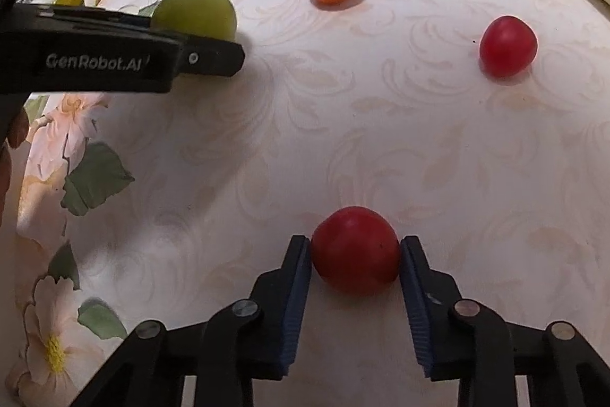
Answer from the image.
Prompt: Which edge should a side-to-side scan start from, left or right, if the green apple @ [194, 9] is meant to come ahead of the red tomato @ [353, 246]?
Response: left

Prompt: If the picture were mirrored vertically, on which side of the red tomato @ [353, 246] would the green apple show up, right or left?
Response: left

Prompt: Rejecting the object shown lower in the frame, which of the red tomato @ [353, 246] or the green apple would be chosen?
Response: the green apple

